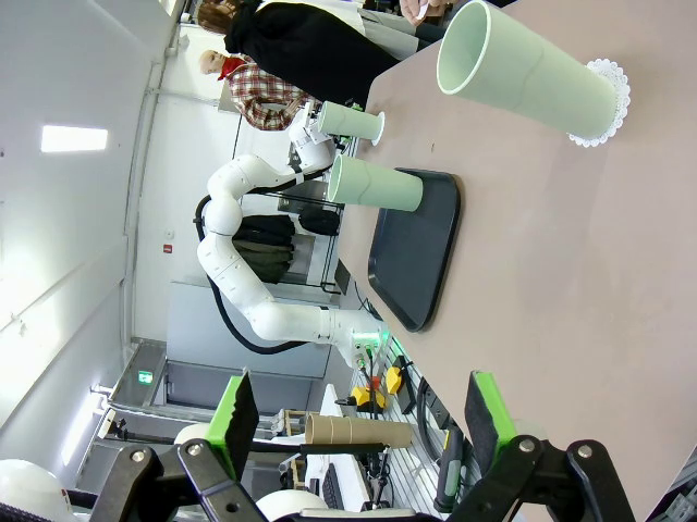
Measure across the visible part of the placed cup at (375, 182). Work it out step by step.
True size ~ 7.1 cm
Endpoints: (373, 206), (378, 166)
Size in the image = sqrt((378 - 373)**2 + (206 - 166)**2) = 40 px
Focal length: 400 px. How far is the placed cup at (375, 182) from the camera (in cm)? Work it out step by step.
Depth = focal length * true size / size in the image = 400 * 7.1 / 40 = 71.0 cm
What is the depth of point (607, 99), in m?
0.279
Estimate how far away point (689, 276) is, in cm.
21.2
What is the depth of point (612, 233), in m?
0.293
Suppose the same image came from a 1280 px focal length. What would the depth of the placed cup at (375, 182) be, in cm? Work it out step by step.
Depth = focal length * true size / size in the image = 1280 * 7.1 / 40 = 227.2 cm
